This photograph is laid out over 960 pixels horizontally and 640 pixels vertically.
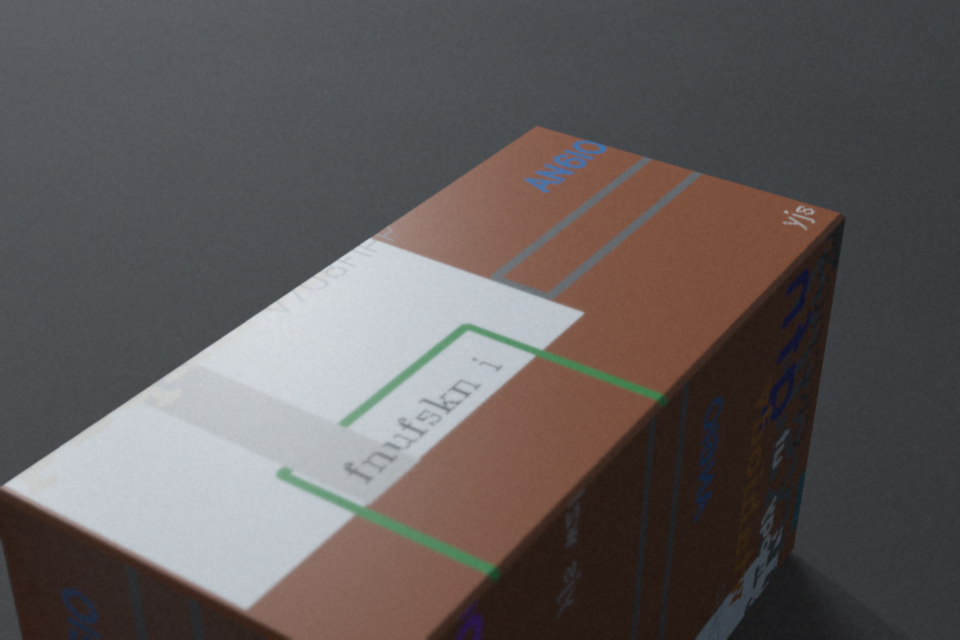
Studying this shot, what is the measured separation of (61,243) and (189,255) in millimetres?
33

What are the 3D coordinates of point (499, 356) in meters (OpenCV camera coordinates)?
(0.003, 0.005, 0.206)

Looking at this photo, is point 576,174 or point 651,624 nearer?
point 651,624

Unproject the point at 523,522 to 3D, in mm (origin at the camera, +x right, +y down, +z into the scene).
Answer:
(5, 24, 177)

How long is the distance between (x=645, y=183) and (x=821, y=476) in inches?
3.28

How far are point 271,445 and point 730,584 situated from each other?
9.6 centimetres

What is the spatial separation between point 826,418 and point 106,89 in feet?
0.808

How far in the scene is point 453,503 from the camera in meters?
0.180

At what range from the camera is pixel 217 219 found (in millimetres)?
385

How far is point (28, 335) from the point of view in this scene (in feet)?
1.113

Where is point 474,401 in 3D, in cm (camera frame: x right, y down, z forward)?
(-0.1, 1.1, 19.7)

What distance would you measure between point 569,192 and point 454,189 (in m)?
0.019

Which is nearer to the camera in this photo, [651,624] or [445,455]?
[445,455]

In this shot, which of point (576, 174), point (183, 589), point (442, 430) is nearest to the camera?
point (183, 589)

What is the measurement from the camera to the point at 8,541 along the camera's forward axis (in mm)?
185

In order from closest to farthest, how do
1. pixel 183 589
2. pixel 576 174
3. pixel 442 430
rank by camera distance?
pixel 183 589 < pixel 442 430 < pixel 576 174

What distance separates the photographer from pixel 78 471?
18.4cm

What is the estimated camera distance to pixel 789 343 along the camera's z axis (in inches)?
9.34

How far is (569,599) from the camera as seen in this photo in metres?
0.191

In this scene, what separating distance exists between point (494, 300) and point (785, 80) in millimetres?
270

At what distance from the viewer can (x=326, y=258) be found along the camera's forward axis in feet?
1.211

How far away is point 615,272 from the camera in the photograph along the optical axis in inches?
8.86
